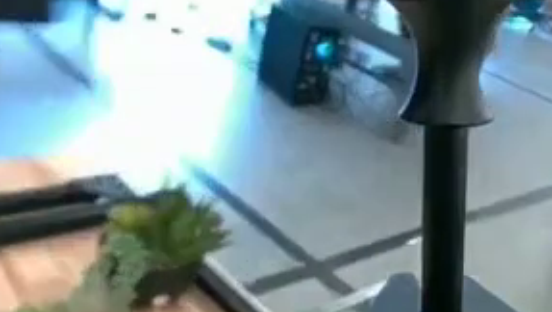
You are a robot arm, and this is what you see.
Which is more close to camera, pixel column 295, row 27 or pixel column 383, row 207? -> pixel column 383, row 207
How far does pixel column 433, row 91 lie from the point of view of this shot in metres? -> 0.08
What is the depth value of pixel column 56, row 128 in metres? -> 2.91
Pixel column 193, row 8 is how far from the camera in metres? -> 4.89
Find the depth of pixel column 31, row 99. Measure in metres. -> 3.13
How far does pixel column 551, row 24 lie from the point of view of this shot in metres? -> 4.81
How far is pixel column 433, row 91 from pixel column 383, row 207 in metres? -> 2.77
